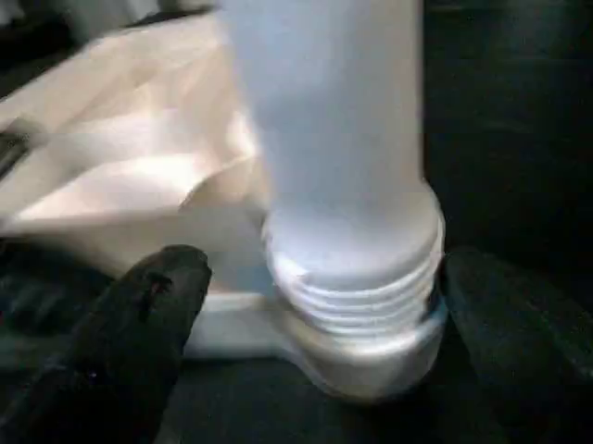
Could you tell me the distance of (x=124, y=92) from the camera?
0.397 m

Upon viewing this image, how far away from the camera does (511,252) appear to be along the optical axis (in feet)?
0.523

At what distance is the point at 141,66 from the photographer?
419mm

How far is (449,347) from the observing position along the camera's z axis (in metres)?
0.133

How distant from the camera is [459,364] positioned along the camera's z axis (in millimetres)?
128

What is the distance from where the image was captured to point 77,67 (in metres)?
0.382
